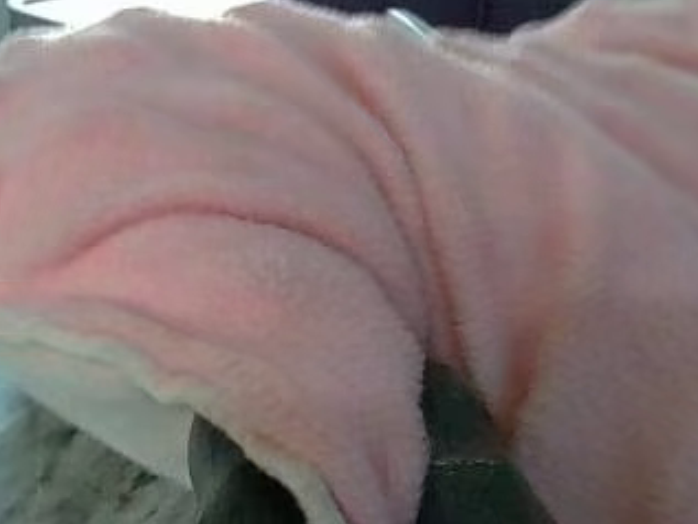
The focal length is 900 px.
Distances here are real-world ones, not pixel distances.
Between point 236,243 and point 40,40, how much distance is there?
0.056 metres

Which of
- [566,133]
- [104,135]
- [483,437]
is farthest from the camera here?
[566,133]

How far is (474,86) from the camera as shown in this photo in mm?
120

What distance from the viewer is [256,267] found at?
76 mm

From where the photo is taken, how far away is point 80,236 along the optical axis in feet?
0.286

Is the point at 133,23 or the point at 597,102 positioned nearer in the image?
the point at 133,23

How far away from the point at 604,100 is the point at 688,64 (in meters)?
0.029

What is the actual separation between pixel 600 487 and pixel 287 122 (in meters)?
0.050

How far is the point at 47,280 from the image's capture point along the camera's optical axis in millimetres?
88

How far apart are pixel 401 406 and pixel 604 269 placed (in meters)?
0.043

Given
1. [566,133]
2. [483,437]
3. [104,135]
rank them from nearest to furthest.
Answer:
[483,437]
[104,135]
[566,133]

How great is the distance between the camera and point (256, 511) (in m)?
0.063

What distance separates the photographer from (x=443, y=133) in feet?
0.362

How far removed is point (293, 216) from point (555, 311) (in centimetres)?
3.3

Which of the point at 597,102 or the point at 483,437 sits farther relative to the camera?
the point at 597,102

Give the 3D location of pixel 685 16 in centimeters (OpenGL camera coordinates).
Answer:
(6.1, 4.5, -17.4)

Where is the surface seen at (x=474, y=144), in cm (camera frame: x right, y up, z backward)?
(1.5, 1.4, -11.1)

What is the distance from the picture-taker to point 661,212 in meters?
0.115

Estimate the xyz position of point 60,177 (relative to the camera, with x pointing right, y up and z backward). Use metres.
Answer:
(-0.030, 0.009, -0.094)

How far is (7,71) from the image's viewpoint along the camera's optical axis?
0.374ft

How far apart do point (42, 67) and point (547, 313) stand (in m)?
0.067

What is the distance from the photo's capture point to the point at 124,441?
9.9cm

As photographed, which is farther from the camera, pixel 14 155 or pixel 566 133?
pixel 566 133
